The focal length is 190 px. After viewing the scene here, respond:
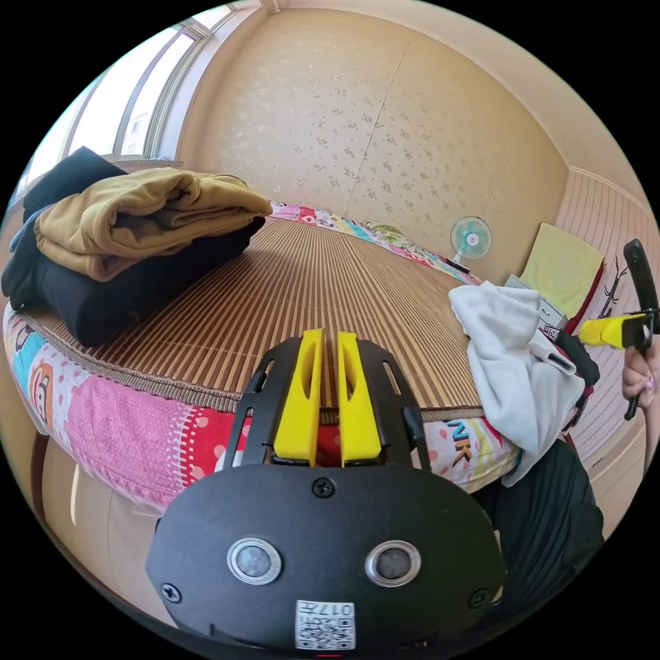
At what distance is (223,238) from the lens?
245 mm

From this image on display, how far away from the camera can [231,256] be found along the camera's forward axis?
298mm

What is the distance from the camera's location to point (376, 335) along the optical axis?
244 millimetres
